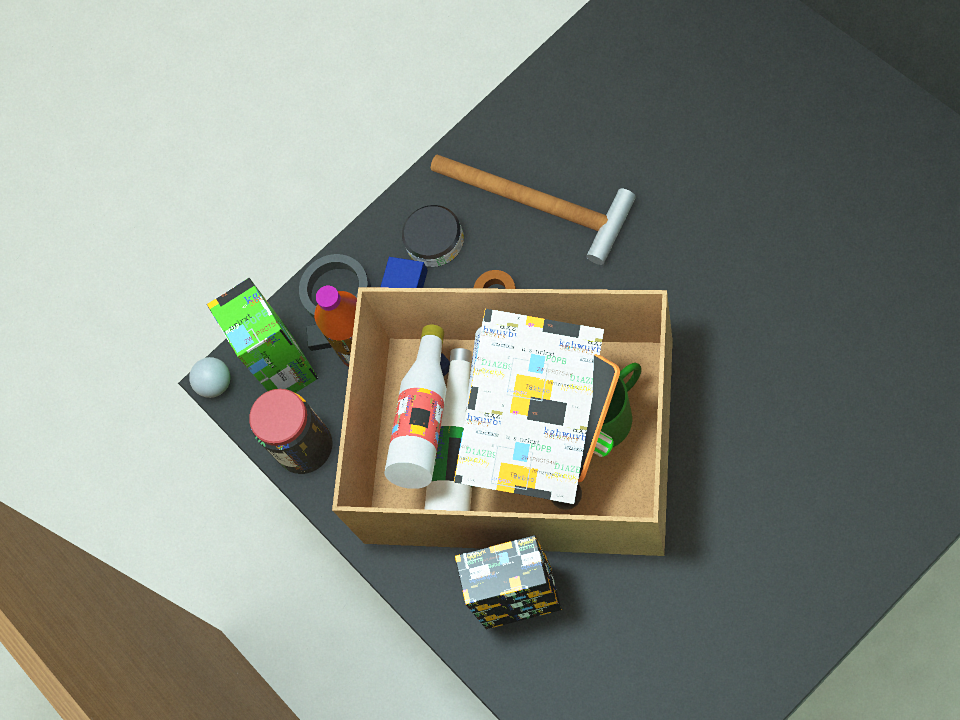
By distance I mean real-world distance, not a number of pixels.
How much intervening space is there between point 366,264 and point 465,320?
0.217 metres

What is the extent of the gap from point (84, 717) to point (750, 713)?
2.674 feet

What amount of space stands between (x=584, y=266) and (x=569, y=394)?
29.2 cm

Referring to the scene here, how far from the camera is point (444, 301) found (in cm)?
194.6

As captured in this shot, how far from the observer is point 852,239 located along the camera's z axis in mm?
2034

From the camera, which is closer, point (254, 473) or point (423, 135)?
point (254, 473)

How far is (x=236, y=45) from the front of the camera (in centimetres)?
336.2

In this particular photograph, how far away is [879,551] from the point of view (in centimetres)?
187.7

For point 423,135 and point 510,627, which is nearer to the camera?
point 510,627

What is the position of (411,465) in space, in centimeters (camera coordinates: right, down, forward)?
(-8.5, 13.1, 183.8)

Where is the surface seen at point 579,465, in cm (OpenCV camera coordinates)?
(12.3, 13.1, 184.2)

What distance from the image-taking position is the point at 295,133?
3253 millimetres

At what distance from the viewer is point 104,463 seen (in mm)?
3043

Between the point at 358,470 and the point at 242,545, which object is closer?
the point at 358,470

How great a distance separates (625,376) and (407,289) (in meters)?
0.305

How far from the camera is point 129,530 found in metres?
2.981

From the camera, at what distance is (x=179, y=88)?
3.345m

